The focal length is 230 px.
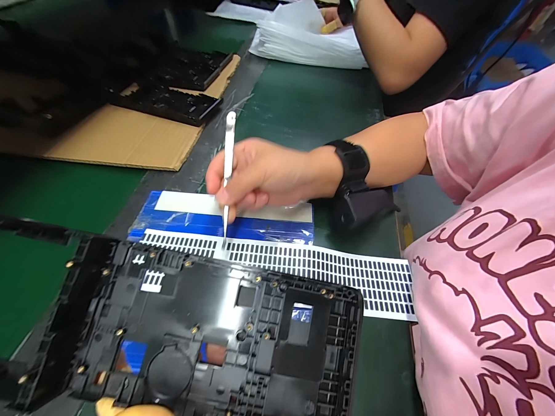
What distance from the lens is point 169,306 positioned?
12.4 centimetres

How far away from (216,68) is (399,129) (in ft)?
1.27

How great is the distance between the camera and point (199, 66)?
0.49 metres

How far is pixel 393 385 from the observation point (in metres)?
0.20

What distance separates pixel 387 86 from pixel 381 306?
39.4 centimetres

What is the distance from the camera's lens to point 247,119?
0.41 metres

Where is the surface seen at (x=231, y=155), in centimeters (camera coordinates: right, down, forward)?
(-4.8, -5.4, 24.1)

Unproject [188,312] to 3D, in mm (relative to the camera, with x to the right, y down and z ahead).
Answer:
(-47, 55, 124)

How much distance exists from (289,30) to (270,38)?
45 mm

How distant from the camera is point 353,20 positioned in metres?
0.41

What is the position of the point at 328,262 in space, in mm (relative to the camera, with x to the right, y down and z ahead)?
(55, 59, 254)

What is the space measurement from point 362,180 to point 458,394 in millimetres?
194

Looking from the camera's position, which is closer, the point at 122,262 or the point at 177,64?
the point at 122,262

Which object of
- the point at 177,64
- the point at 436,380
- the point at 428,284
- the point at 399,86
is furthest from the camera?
the point at 177,64

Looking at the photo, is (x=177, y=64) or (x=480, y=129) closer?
(x=480, y=129)

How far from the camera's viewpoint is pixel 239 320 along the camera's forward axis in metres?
0.12

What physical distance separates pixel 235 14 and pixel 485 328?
3.018 ft

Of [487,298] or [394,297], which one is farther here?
[394,297]

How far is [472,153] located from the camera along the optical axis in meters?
0.25

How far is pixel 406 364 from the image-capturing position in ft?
0.68

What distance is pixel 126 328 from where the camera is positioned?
120 mm

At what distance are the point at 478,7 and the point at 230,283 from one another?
1.802ft

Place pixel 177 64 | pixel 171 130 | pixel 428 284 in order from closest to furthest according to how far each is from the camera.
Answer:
pixel 428 284 → pixel 171 130 → pixel 177 64
